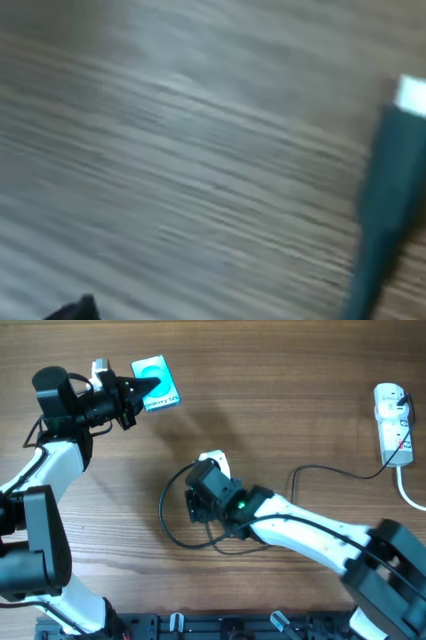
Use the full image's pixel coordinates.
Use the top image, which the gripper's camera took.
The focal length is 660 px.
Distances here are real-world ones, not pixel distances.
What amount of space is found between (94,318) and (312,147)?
0.182ft

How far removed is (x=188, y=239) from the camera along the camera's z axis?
147 mm

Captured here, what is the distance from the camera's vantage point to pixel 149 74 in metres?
0.15

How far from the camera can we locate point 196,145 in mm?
145

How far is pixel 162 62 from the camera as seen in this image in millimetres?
148

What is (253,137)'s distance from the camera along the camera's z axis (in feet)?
0.46

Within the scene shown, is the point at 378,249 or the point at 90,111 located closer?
the point at 378,249

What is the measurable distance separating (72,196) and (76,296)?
0.071ft

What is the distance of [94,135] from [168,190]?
21 mm

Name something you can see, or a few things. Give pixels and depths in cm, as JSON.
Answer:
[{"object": "connector", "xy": [414, 100], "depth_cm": 12.6}]

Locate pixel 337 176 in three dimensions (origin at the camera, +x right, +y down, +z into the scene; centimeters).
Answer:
(2.6, 0.3, 13.4)

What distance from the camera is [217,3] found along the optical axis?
14.3 cm

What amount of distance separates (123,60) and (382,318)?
0.08 metres

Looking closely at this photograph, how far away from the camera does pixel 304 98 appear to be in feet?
0.45

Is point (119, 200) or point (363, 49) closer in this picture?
point (363, 49)

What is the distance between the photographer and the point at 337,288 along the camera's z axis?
0.14 metres

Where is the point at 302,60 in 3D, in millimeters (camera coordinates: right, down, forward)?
(19, -21, 136)
